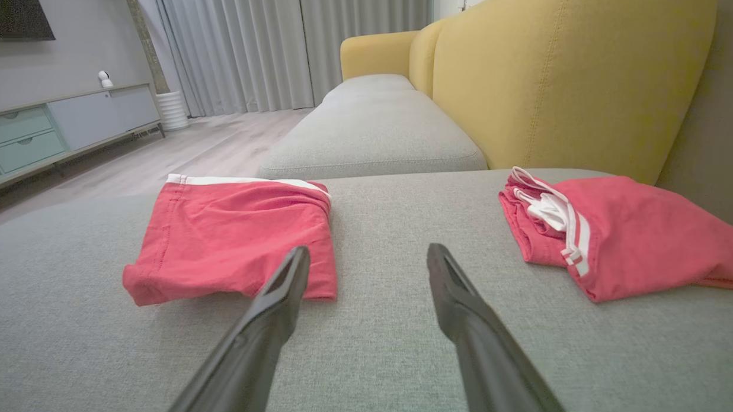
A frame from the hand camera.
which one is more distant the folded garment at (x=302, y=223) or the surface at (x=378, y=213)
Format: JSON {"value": "surface at (x=378, y=213)"}
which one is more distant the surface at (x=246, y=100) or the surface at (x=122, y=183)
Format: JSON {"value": "surface at (x=246, y=100)"}
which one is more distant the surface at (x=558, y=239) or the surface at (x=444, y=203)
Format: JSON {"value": "surface at (x=444, y=203)"}
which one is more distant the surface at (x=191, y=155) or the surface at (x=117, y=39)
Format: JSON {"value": "surface at (x=117, y=39)"}
